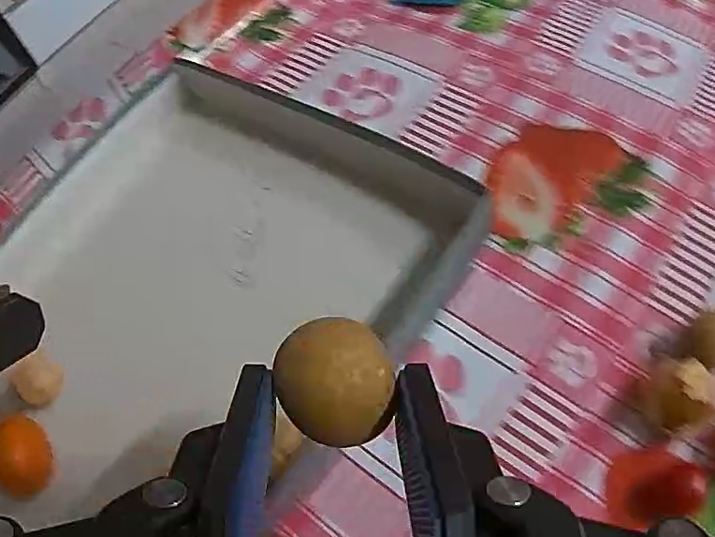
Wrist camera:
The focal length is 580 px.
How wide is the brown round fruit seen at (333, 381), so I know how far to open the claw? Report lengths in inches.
Somewhere near 0.9 in.
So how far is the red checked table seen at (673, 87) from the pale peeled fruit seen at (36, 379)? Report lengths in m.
About 0.370 m.
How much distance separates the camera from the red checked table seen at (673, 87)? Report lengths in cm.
It's 28.0 cm away.
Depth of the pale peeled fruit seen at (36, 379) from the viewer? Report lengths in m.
The camera is 0.241 m from the pale peeled fruit seen at (36, 379).
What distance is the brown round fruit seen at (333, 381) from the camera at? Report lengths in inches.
About 4.3 in from the camera.
